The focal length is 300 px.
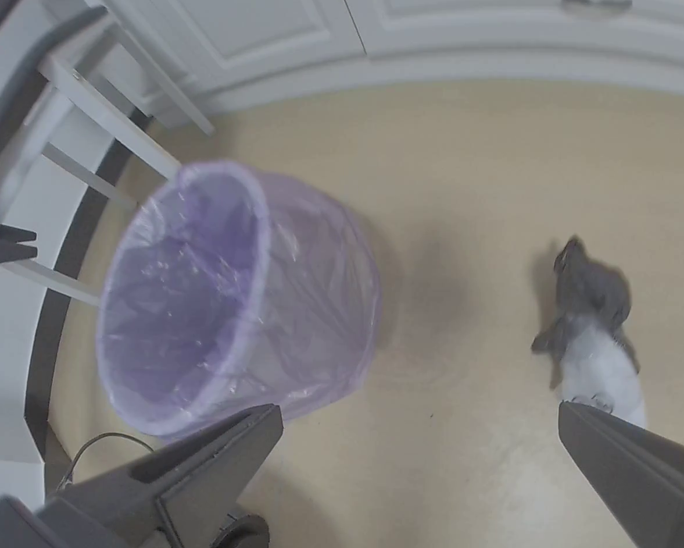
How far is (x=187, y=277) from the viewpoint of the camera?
0.336m

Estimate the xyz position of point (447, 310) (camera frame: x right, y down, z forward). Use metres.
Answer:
(0.133, 0.048, 0.365)

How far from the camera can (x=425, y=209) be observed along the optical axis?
425 millimetres

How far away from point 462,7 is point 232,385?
56.3 centimetres

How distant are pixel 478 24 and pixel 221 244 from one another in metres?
0.500

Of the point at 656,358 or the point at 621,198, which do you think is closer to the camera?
the point at 656,358

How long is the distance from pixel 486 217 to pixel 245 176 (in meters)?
0.312

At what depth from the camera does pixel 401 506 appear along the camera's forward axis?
0.311 meters

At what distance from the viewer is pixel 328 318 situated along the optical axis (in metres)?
0.228

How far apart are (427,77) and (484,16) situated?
0.582ft

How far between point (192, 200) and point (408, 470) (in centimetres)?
38.1

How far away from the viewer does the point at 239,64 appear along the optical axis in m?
0.597

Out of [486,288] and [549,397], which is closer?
[549,397]

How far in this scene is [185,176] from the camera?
275 mm

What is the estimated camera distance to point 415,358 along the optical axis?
36.5 cm

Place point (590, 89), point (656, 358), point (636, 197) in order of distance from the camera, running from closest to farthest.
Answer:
point (656, 358) < point (636, 197) < point (590, 89)

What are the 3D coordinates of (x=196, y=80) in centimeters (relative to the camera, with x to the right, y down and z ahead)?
(-39.8, -47.9, 67.5)

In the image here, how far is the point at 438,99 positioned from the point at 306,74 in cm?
30.5

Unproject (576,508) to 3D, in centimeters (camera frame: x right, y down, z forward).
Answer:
(24.5, 27.5, 22.1)

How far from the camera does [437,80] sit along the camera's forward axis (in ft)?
1.662

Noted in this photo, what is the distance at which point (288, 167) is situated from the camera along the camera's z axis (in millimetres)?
584

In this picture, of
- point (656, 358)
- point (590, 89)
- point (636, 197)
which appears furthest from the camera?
point (590, 89)
